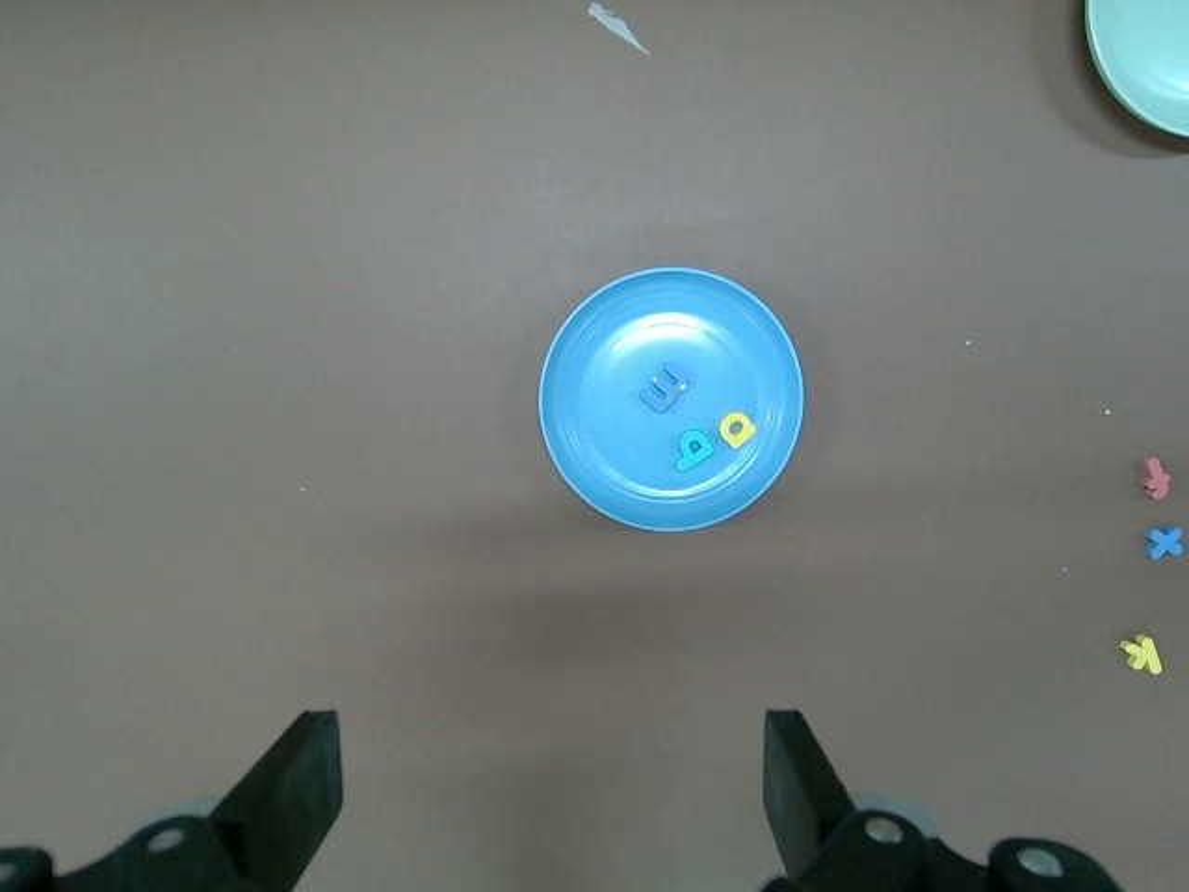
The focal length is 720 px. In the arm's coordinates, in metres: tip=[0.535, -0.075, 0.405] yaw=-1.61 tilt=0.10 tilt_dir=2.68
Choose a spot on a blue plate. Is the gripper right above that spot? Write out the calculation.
Blue plate: pixel (610, 446)
Where the gripper would land: (608, 441)
Gap right in the image ~ 0.002 m
Gap up in the image ~ -0.004 m
Image right, in the arm's axes = (cos(yaw), sin(yaw)) = (cos(-1.61), sin(-1.61)) = (-0.039, -0.999)
Image up, in the arm's axes = (-sin(yaw), cos(yaw)) = (0.999, -0.039)
Move = gap right * image right + gap up * image up = 0.002 * (-0.039, -0.999) + (-0.004) * (0.999, -0.039) = (-0.004, -0.002) m
New position = tip + move = (0.535, -0.075) + (-0.004, -0.002) = (0.531, -0.077) m
Length of the move = sqrt((-0.004)**2 + (-0.002)**2) = 0.004 m
Lined up (within 0.02 m)? 0.004 < 0.02, so yes
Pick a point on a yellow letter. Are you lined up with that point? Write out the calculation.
Yellow letter: pixel (736, 430)
Where the gripper would land: (608, 441)
Gap right in the image ~ 0.100 m
Gap up in the image ~ 0.007 m
Image right, in the arm's axes = (cos(yaw), sin(yaw)) = (cos(-1.61), sin(-1.61)) = (-0.039, -0.999)
Image up, in the arm's axes = (-sin(yaw), cos(yaw)) = (0.999, -0.039)
Move = gap right * image right + gap up * image up = 0.100 * (-0.039, -0.999) + 0.007 * (0.999, -0.039) = (0.003, -0.100) m
New position = tip + move = (0.535, -0.075) + (0.003, -0.100) = (0.538, -0.175) m
Length of the move = sqrt(0.003**2 + (-0.100)**2) = 0.100 m
Lined up (within 0.02 m)? 0.100 >= 0.02, so no
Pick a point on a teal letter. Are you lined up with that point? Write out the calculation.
Teal letter: pixel (697, 446)
Where the gripper would land: (608, 441)
Gap right in the image ~ 0.069 m
Gap up in the image ~ -0.005 m
Image right, in the arm's axes = (cos(yaw), sin(yaw)) = (cos(-1.61), sin(-1.61)) = (-0.039, -0.999)
Image up, in the arm's axes = (-sin(yaw), cos(yaw)) = (0.999, -0.039)
Move = gap right * image right + gap up * image up = 0.069 * (-0.039, -0.999) + (-0.005) * (0.999, -0.039) = (-0.008, -0.069) m
New position = tip + move = (0.535, -0.075) + (-0.008, -0.069) = (0.527, -0.144) m
Length of the move = sqrt((-0.008)**2 + (-0.069)**2) = 0.069 m
Lined up (within 0.02 m)? 0.069 >= 0.02, so no
